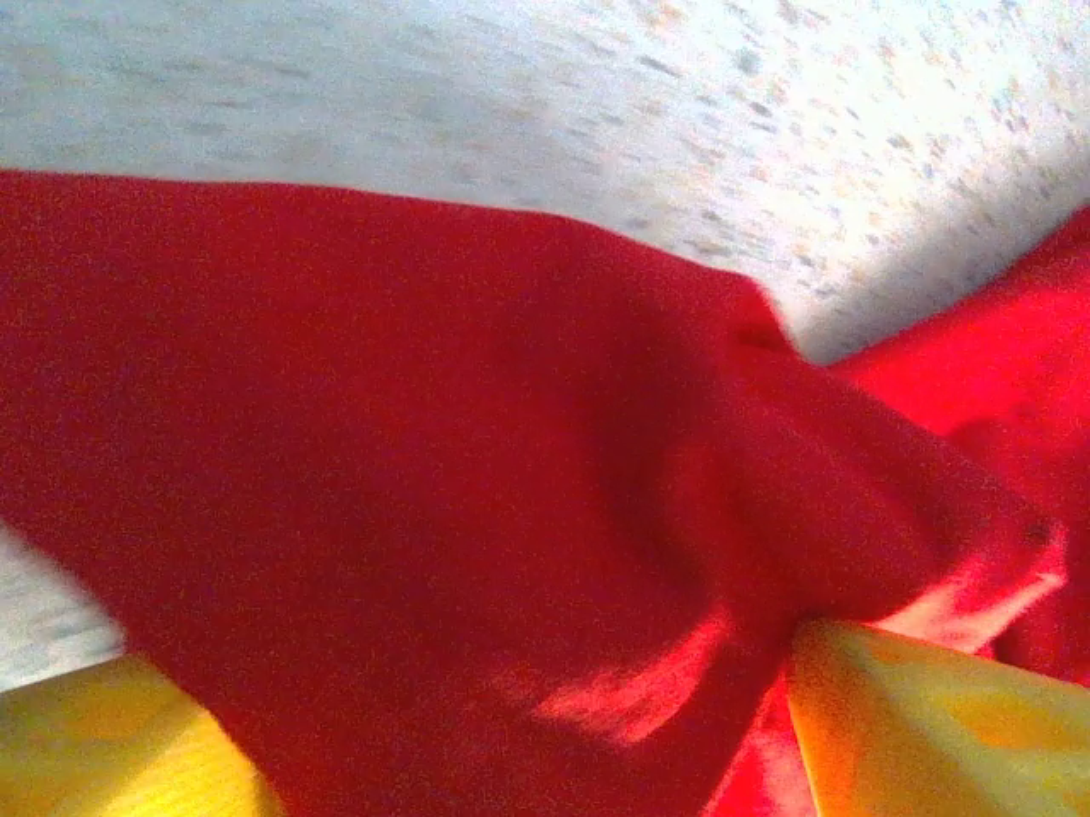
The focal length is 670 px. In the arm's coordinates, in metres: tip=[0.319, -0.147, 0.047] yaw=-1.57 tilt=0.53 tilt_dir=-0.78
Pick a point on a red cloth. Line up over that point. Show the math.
Red cloth: pixel (474, 501)
Spot straight below the gripper: (553, 651)
Offset right in the image ~ -0.012 m
Offset up in the image ~ 0.024 m
Image right, in the arm's axes = (cos(yaw), sin(yaw)) = (cos(-1.57), sin(-1.57)) = (0.001, -1.000)
Image up, in the arm's axes = (-sin(yaw), cos(yaw)) = (1.000, 0.001)
Move = offset right * image right + offset up * image up = -0.012 * (0.001, -1.000) + 0.024 * (1.000, 0.001) = (0.024, 0.012) m
Goal = tip + move = (0.319, -0.147) + (0.024, 0.012) = (0.343, -0.135) m
Distance to move = sqrt(0.024**2 + 0.012**2) = 0.027 m
Already lined up (within 0.02 m)? 0.027 >= 0.02, so no
